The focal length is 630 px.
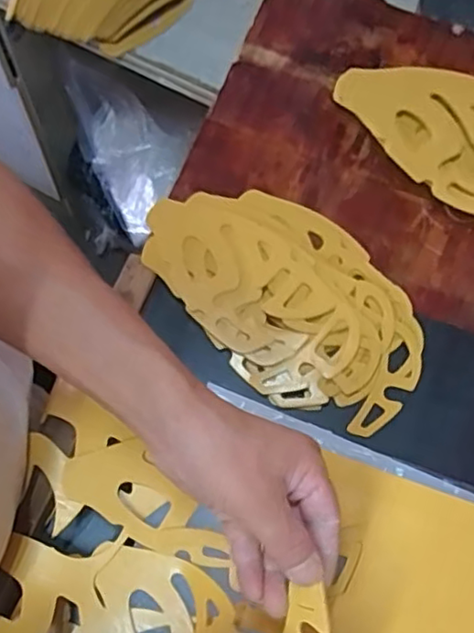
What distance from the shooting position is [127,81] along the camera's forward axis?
1.228 meters

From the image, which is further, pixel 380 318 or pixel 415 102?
pixel 415 102

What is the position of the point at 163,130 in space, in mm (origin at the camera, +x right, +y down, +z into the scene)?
(-142, -337, 1243)

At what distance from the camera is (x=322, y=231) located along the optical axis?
2.072 ft

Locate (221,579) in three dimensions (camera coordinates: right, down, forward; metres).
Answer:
(-0.011, 0.212, 0.478)

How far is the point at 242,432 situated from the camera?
0.364 metres

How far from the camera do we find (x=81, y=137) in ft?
4.359

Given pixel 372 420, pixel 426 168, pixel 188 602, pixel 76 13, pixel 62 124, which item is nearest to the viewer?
pixel 188 602

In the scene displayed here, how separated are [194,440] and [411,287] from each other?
333mm

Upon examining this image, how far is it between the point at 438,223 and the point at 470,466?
237 millimetres

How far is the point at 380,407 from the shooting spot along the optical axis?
567 millimetres

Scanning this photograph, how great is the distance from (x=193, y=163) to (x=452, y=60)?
0.277 m

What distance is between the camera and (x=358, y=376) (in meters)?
0.569

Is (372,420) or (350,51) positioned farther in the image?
(350,51)

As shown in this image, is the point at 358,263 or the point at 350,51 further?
the point at 350,51

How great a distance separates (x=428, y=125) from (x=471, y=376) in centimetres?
24.0

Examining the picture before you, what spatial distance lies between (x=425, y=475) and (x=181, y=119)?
906mm

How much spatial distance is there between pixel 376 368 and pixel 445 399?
66 millimetres

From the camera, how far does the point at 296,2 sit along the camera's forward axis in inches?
29.31

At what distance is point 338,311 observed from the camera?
1.903ft

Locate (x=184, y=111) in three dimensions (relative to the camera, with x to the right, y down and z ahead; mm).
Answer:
(-102, -366, 1232)

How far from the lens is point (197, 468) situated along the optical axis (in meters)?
0.360

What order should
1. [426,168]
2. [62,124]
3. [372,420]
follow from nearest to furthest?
[372,420]
[426,168]
[62,124]
